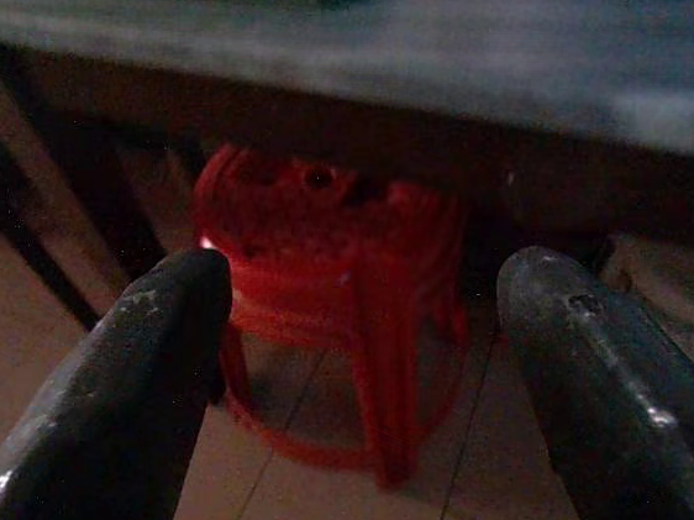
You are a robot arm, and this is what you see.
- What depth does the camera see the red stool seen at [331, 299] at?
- about 49.0 cm
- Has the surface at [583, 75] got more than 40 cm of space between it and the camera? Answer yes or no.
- no
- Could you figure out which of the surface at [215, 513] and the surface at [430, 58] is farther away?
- the surface at [215, 513]
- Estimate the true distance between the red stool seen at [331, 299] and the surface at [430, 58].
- about 29.7 cm
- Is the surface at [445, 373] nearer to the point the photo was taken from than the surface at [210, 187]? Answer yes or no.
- no
